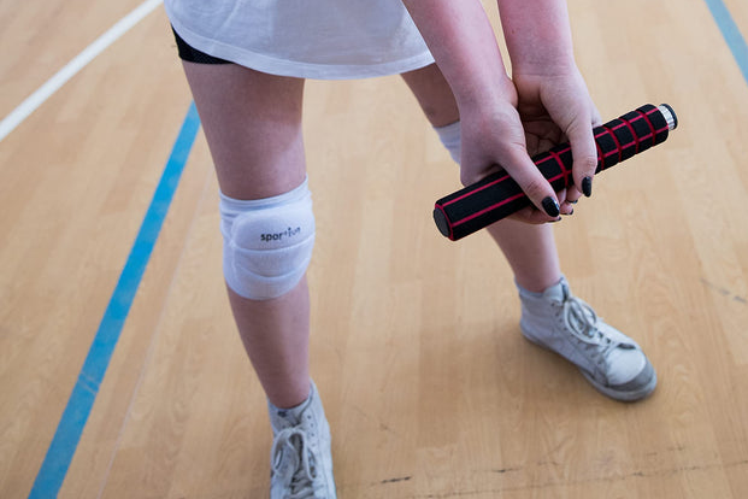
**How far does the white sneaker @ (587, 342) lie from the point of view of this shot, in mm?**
about 1787 mm

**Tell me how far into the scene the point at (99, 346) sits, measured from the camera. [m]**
about 1.95 m

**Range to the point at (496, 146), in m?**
about 1.19 m

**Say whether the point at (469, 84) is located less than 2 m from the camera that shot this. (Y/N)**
Y

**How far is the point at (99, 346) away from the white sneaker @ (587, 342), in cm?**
about 70 cm

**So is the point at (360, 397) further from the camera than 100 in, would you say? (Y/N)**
N

